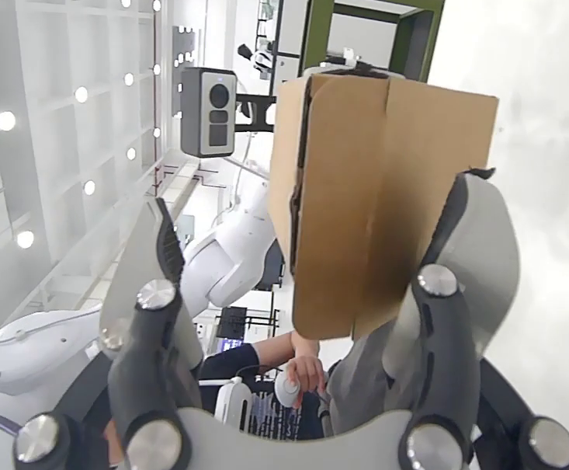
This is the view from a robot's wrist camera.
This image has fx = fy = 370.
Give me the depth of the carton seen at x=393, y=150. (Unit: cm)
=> It's 12.2 cm away.
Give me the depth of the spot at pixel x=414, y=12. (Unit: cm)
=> It's 87.3 cm away.
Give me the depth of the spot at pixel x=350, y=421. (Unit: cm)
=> It's 56.3 cm away.
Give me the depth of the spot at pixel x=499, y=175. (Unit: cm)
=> It's 35.4 cm away.
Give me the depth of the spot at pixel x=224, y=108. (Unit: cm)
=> It's 27.3 cm away.
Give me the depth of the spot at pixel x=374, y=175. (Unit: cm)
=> It's 12.4 cm away.
